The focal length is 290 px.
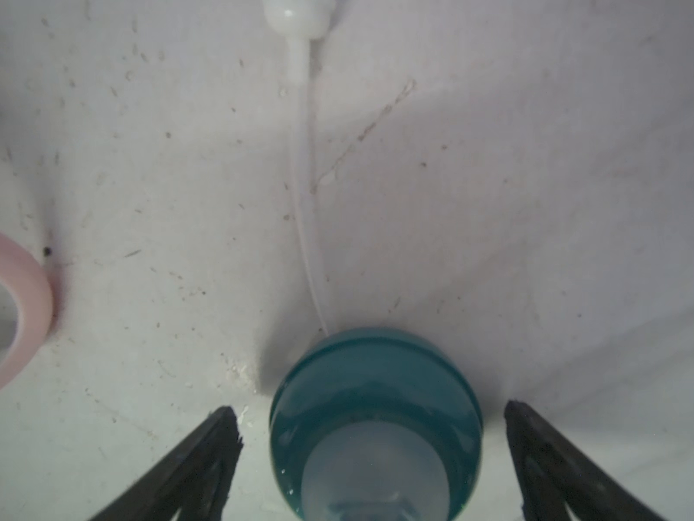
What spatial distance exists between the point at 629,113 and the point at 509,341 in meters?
0.07

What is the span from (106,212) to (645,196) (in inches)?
6.55

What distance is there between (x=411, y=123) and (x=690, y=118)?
75 millimetres

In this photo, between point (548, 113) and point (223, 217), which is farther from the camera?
point (223, 217)

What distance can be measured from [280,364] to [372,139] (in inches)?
3.08

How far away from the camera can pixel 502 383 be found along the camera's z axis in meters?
0.10

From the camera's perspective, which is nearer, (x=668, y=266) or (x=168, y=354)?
(x=668, y=266)

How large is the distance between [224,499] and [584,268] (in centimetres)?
12.7

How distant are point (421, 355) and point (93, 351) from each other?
0.12m

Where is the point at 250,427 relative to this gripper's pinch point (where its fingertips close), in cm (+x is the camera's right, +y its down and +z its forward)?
(-4.5, 1.0, 2.0)

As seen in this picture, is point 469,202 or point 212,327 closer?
point 469,202

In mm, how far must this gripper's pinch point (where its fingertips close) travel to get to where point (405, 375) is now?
25

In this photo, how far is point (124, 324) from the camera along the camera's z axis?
0.11m

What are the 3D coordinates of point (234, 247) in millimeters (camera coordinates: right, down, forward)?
(-36, -4, 99)

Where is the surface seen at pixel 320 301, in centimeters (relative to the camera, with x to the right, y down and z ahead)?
(-0.8, 1.3, 10.0)

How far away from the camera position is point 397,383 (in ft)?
0.26

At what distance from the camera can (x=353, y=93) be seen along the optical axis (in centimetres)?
8.3

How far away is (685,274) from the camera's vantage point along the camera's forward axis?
0.08 m

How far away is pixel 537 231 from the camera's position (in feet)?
0.28

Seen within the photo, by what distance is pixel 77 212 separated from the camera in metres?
0.10

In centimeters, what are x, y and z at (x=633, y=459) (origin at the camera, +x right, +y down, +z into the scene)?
(9.9, 6.4, 9.4)

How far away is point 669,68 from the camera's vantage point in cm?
6.9

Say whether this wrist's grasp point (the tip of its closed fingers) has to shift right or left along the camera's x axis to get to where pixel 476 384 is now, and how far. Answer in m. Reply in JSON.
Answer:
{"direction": "right", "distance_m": 0.037}

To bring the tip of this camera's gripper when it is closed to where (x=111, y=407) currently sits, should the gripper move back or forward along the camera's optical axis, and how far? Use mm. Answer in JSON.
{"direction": "forward", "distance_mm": 26}

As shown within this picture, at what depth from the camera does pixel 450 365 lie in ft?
0.30
